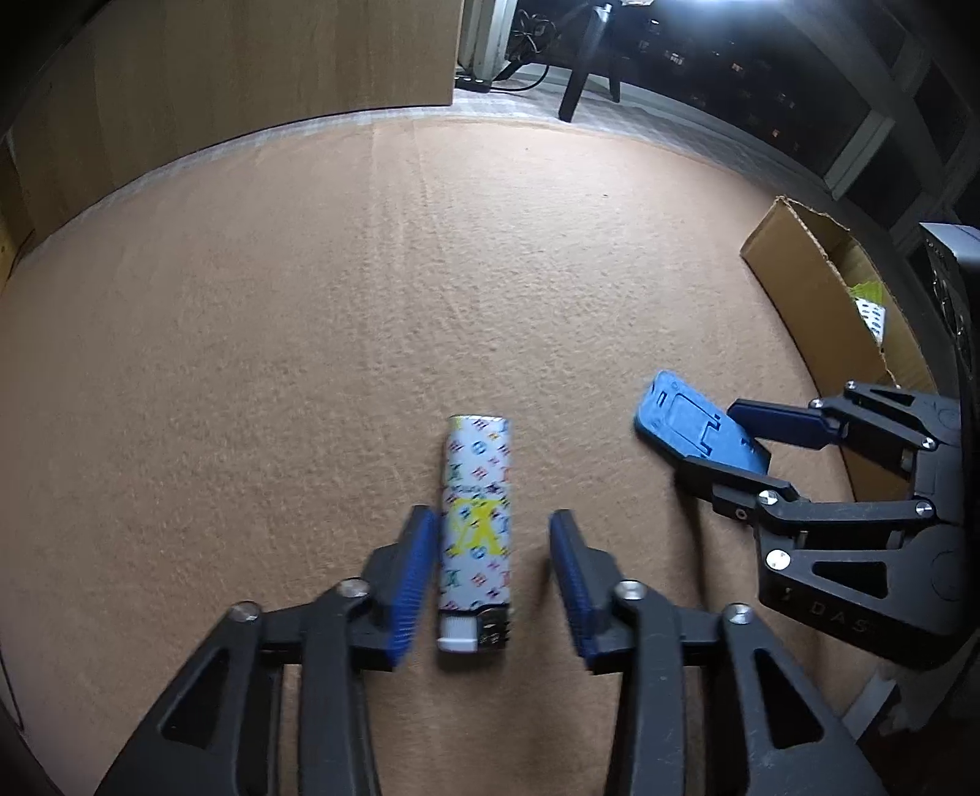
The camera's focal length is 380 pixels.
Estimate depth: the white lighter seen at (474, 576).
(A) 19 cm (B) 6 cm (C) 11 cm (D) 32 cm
(C)
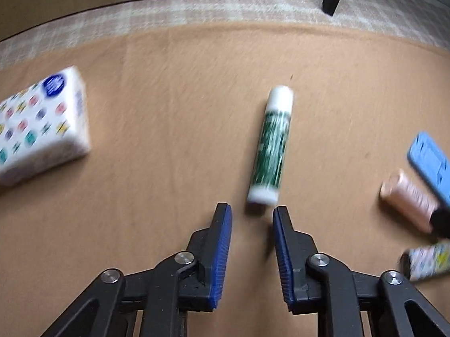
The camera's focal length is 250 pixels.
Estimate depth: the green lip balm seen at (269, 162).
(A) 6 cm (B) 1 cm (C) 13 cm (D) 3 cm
(C)
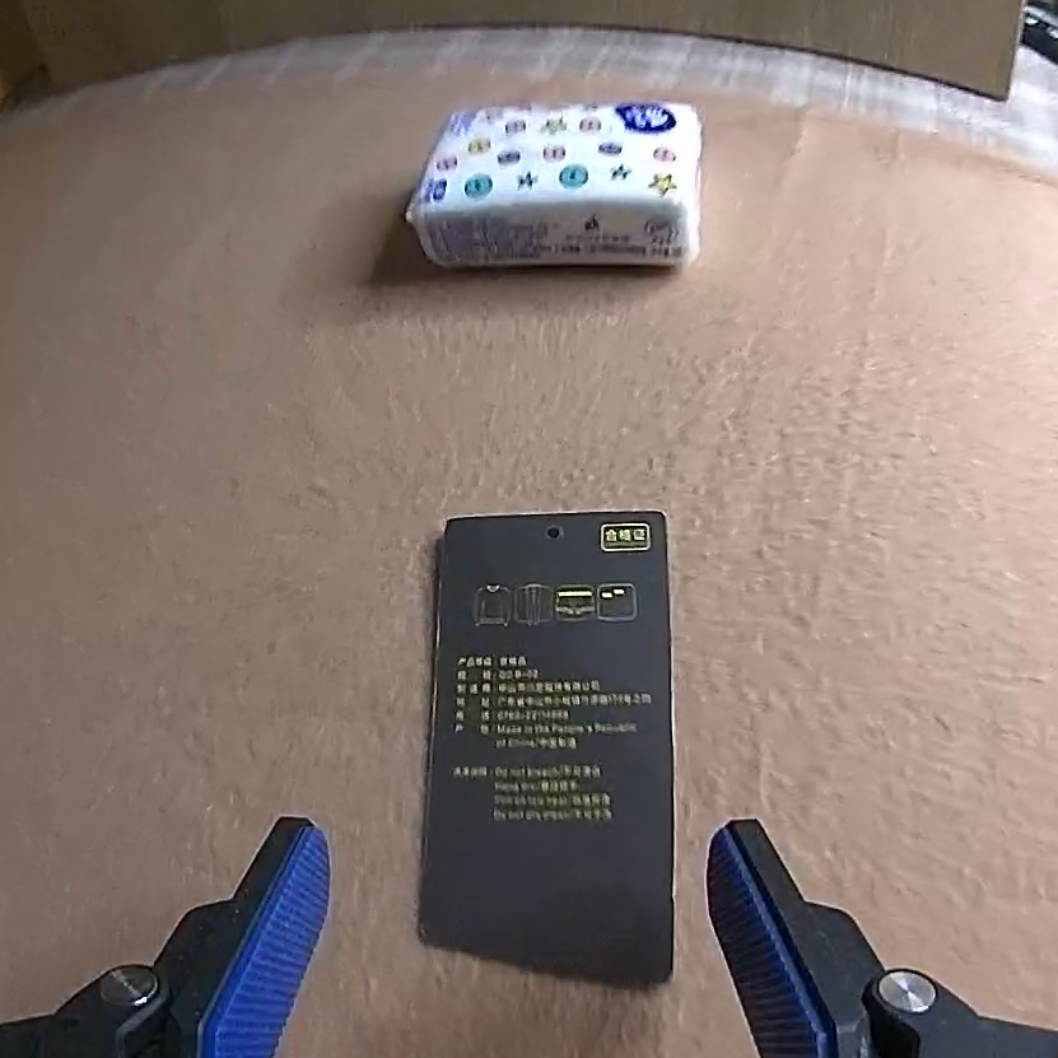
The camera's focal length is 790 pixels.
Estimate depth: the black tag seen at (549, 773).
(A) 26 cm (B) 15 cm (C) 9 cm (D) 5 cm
(B)
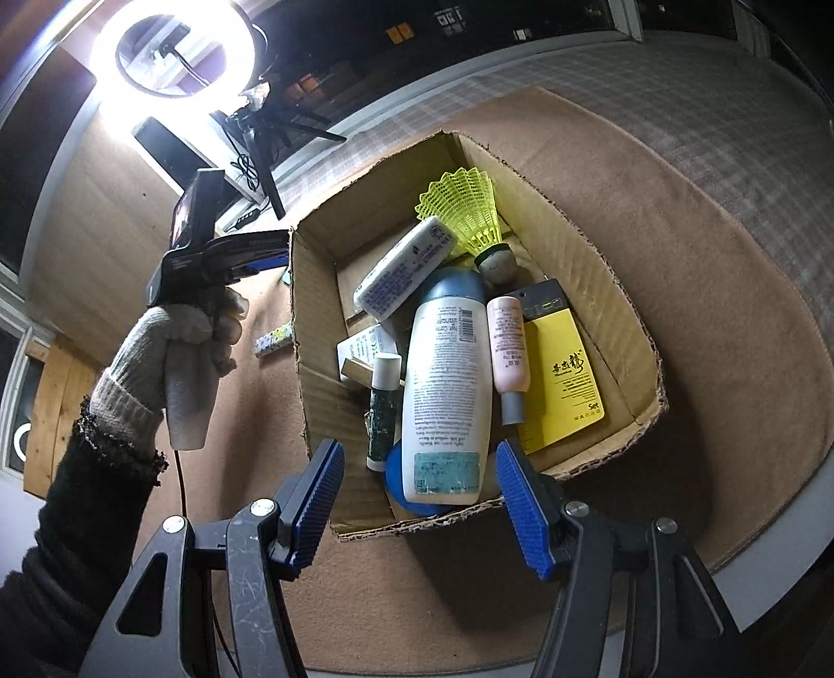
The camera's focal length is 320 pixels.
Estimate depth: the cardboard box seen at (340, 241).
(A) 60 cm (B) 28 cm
(B)
